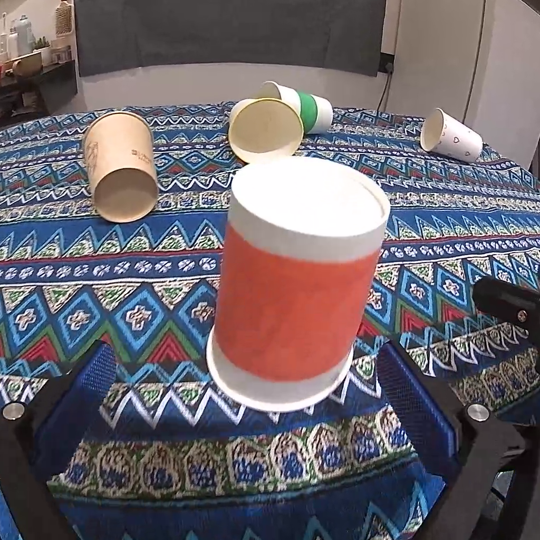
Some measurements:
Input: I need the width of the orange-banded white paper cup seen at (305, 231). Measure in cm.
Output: ~5.2cm
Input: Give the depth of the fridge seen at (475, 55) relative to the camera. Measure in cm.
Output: ~66.2cm
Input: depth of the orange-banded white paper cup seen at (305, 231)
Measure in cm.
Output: ~8.5cm
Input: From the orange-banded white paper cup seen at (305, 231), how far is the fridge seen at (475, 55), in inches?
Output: ~42.8in
